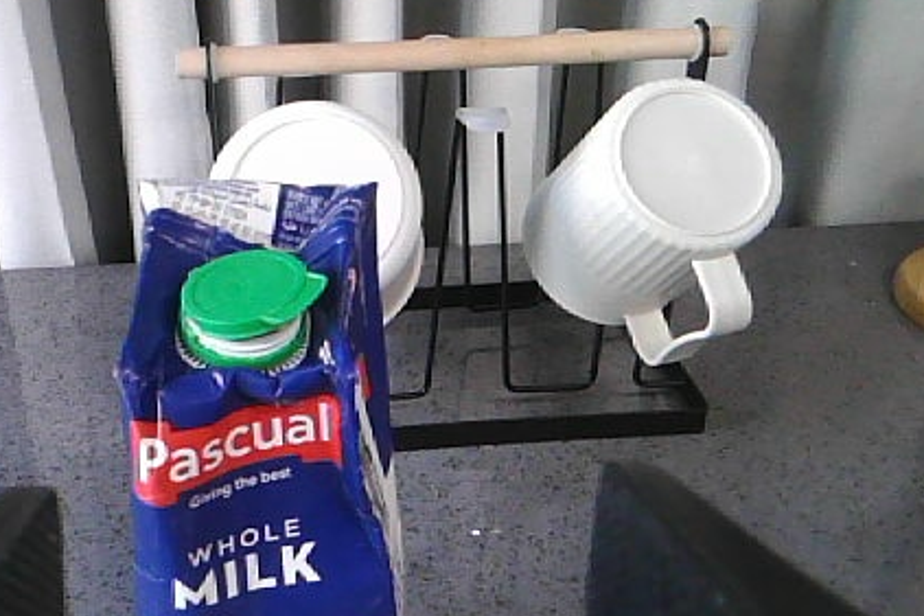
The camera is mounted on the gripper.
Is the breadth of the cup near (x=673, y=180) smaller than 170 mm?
yep
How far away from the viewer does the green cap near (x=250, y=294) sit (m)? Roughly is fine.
0.24
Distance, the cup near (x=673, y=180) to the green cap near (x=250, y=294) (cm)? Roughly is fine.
24
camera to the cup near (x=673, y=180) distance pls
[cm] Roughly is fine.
42
